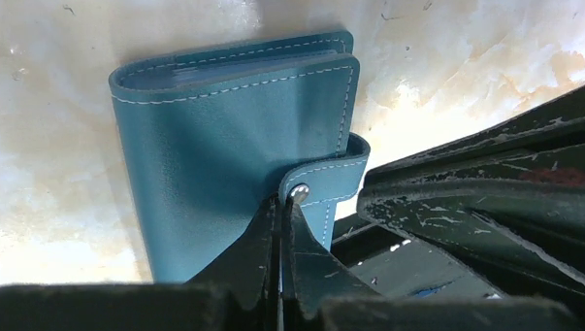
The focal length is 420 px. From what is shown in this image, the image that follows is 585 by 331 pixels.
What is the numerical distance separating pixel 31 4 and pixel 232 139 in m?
0.060

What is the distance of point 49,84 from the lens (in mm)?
109

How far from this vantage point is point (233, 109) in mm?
118

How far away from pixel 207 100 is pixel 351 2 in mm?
59

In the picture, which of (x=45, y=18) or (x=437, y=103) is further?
(x=437, y=103)

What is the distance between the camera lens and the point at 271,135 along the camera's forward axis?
0.131 meters

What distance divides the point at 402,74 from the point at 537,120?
0.070 meters

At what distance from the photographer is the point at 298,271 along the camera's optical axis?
0.085 meters

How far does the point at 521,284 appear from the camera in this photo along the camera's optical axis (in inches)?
4.56

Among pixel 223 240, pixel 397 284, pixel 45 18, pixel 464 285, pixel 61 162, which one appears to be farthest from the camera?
pixel 464 285

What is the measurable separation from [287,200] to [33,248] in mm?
86

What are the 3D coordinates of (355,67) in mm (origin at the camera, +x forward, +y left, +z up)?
(132, -20, 31)

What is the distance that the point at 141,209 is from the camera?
0.129 m

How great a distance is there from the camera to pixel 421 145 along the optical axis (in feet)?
0.633

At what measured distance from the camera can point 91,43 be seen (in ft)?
0.352

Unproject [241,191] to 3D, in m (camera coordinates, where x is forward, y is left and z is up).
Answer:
(0.138, 0.017, -0.009)

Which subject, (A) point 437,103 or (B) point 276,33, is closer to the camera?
(B) point 276,33

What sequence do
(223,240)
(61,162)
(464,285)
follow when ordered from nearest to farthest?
(61,162), (223,240), (464,285)

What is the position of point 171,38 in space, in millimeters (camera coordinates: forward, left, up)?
(116, 34, 36)

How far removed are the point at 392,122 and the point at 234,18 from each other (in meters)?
0.084

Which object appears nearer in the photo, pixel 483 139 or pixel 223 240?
pixel 483 139

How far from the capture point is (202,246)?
143mm

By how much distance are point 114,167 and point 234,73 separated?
0.168ft
